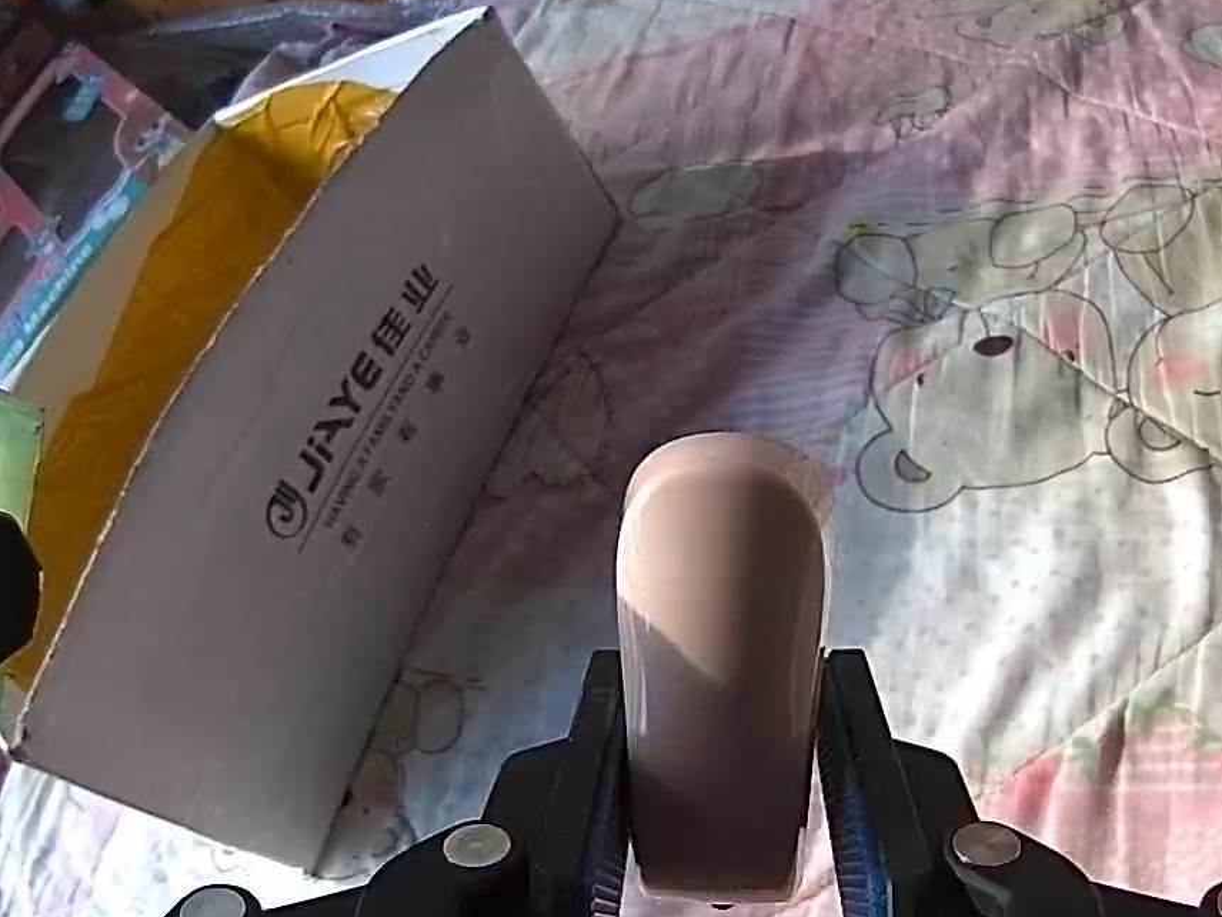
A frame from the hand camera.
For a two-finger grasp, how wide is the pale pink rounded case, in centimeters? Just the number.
2.2
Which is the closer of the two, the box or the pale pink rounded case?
pale pink rounded case
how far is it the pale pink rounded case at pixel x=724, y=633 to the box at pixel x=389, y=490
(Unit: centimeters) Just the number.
22.2
